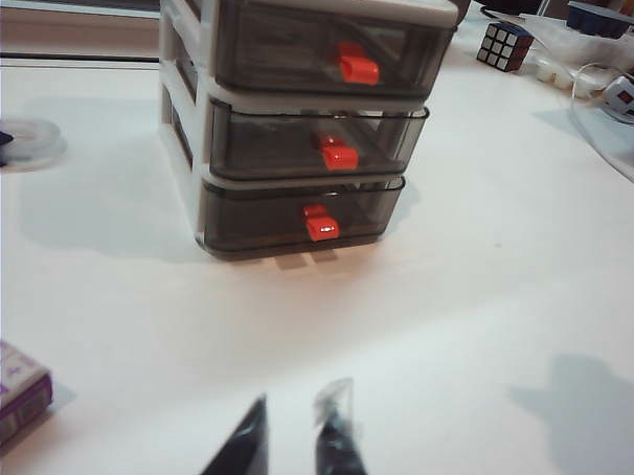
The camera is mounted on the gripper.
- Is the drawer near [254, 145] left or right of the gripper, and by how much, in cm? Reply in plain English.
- The left/right gap between the gripper fingers and the drawer near [254, 145] measures 4.0 centimeters left.
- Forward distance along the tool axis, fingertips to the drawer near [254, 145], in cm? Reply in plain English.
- In the pointing direction, the distance still to close between the jaws and the drawer near [254, 145] is 17.7 centimeters.
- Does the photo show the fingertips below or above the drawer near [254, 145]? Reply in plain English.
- In the photo, the fingertips are below the drawer near [254, 145].
